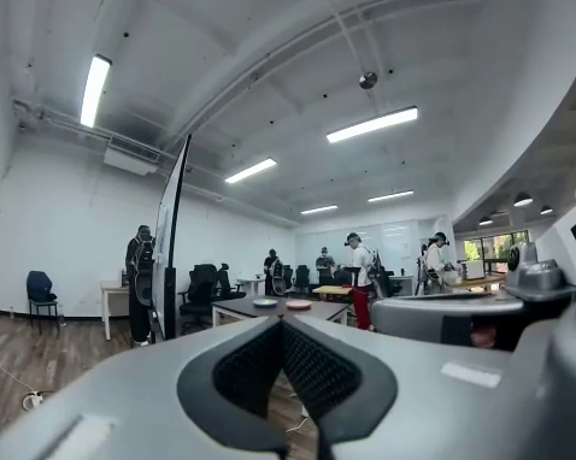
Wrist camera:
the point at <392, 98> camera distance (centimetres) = 228
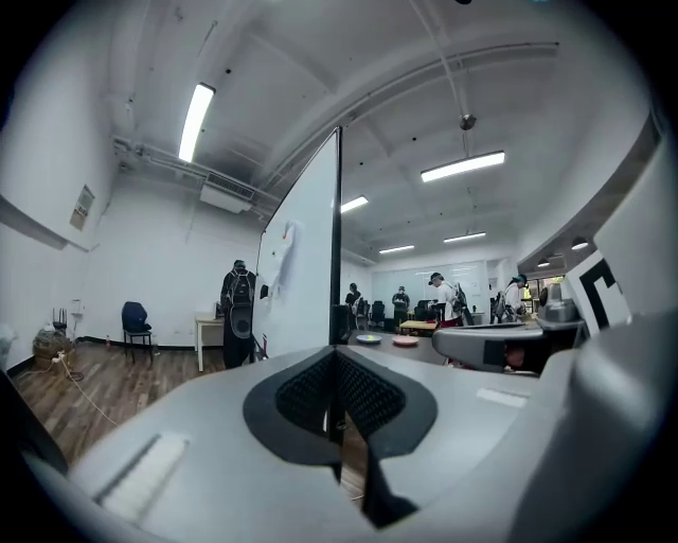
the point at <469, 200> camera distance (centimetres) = 324
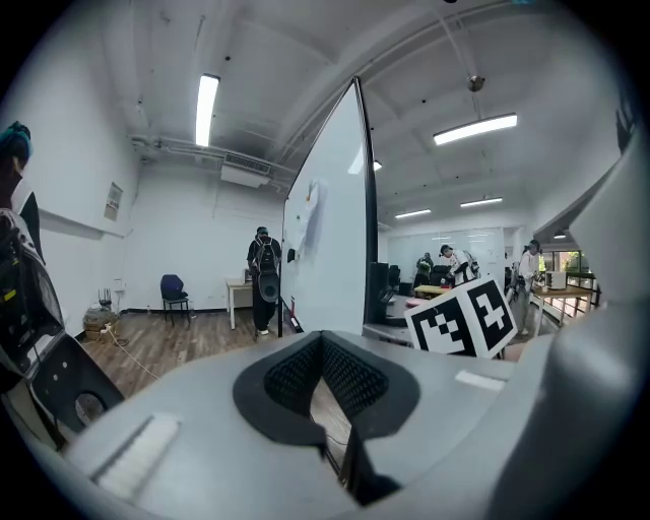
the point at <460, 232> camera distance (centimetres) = 404
